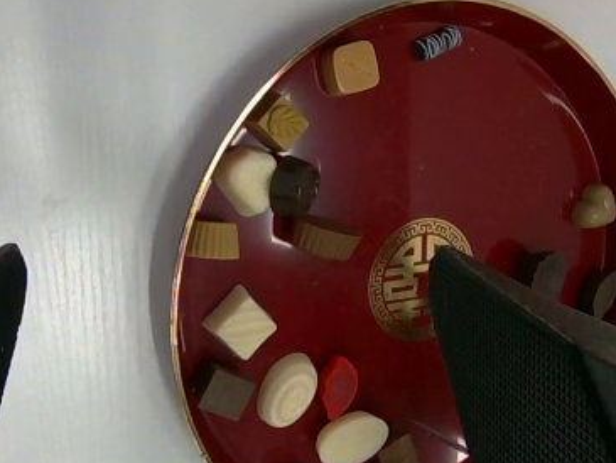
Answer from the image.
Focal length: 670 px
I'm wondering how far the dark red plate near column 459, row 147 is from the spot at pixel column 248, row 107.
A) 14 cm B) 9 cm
A) 14 cm
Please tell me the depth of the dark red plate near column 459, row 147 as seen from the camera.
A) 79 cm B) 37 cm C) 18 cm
B) 37 cm
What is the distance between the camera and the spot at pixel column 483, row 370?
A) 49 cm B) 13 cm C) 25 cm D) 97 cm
B) 13 cm
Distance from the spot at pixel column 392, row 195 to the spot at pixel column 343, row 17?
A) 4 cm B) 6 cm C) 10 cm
C) 10 cm
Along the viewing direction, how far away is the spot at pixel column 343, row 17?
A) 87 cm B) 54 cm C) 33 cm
C) 33 cm
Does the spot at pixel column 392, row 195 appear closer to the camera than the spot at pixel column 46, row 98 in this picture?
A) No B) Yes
A) No
